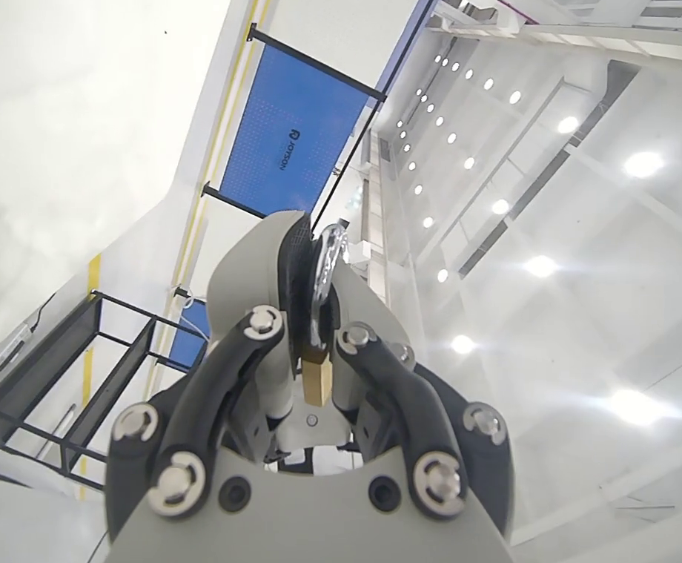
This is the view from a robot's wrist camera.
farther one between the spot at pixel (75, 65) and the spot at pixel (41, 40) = The spot at pixel (75, 65).
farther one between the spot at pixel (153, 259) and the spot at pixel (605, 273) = The spot at pixel (605, 273).
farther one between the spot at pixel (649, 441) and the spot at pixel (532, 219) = The spot at pixel (532, 219).
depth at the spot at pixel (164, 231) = 3.0 m.
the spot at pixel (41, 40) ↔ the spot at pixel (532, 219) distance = 10.5 m.
